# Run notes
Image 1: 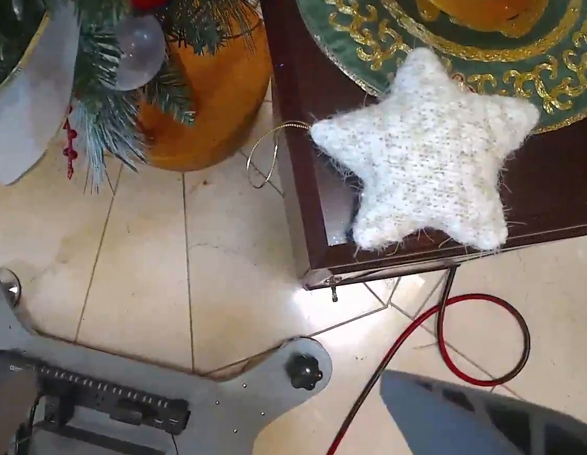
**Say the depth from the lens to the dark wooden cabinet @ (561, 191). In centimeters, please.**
33.0

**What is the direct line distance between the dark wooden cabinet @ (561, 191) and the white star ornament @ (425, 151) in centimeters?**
11.1

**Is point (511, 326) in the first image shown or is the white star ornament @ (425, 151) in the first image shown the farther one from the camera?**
point (511, 326) in the first image shown

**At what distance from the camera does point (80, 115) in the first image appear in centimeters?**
46.8

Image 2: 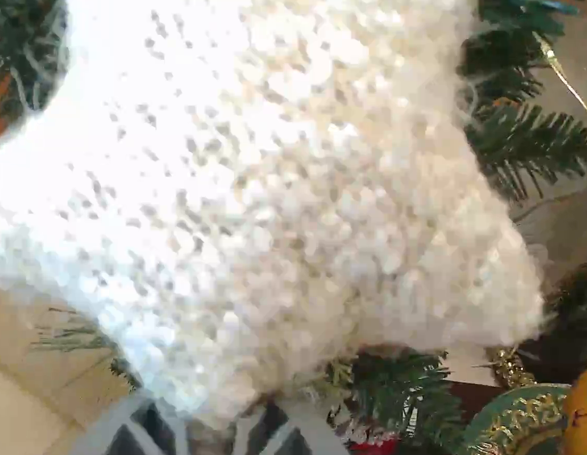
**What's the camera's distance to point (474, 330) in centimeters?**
10.9

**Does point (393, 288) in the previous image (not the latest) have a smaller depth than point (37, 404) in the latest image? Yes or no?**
yes

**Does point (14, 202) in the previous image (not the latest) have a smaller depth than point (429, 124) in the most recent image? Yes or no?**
no

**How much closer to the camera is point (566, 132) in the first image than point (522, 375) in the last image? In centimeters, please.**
98.1

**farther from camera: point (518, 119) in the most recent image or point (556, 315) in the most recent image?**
point (556, 315) in the most recent image

